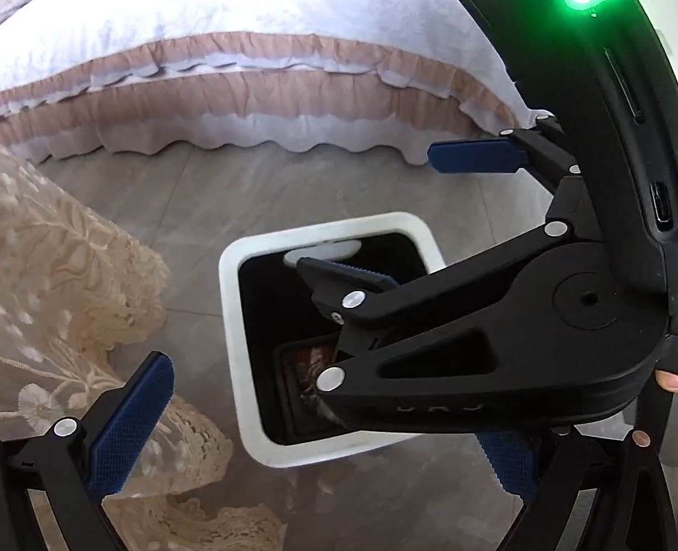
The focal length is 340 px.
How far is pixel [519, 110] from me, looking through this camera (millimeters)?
about 522 millimeters
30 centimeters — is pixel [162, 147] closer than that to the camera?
no
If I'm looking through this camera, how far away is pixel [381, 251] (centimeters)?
about 35.4 centimeters
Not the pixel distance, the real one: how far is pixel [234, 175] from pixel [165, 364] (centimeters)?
about 70.0 centimeters
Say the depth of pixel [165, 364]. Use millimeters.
about 99 millimeters
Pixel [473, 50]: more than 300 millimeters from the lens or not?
yes
